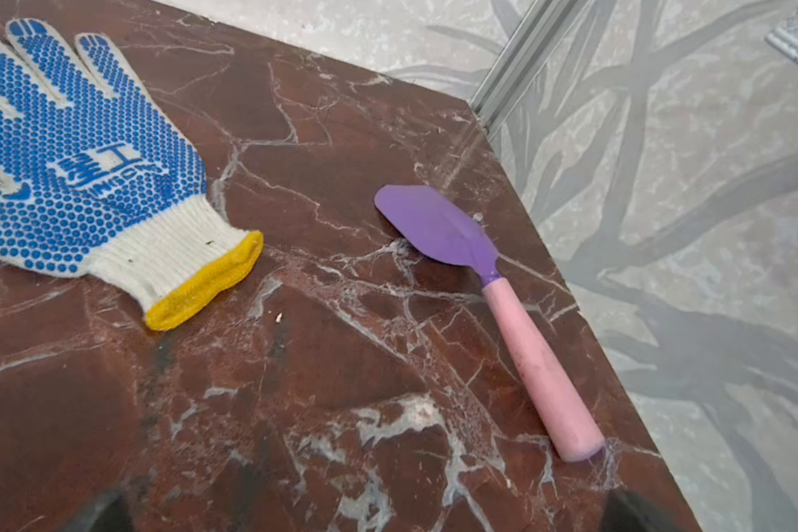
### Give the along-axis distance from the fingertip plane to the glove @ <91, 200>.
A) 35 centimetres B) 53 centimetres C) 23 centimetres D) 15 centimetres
D

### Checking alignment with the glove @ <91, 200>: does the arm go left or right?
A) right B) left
B

